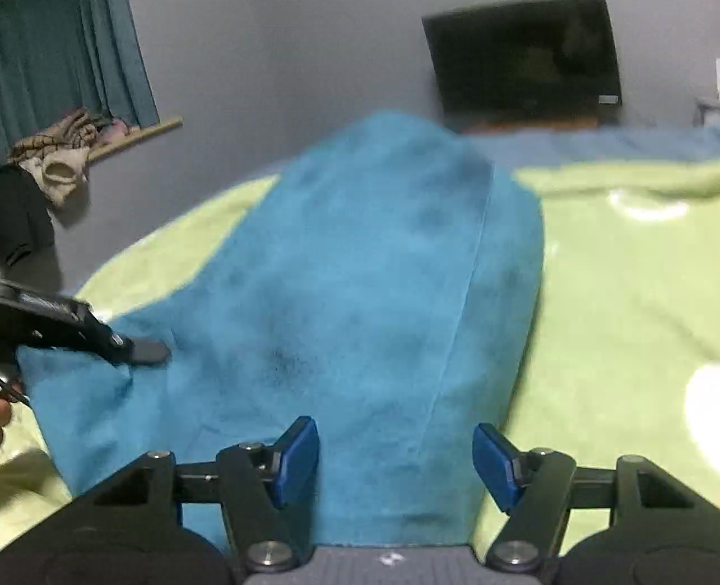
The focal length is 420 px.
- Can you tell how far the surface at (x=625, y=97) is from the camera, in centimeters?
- 135.1 cm
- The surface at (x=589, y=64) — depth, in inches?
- 52.2 in
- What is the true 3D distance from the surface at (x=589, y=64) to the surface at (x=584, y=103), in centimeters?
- 18.1 cm
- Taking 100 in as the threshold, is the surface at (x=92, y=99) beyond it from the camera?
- nope
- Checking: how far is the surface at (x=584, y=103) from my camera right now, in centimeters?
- 142.2 cm
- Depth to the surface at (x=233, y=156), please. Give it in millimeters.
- 2362 mm
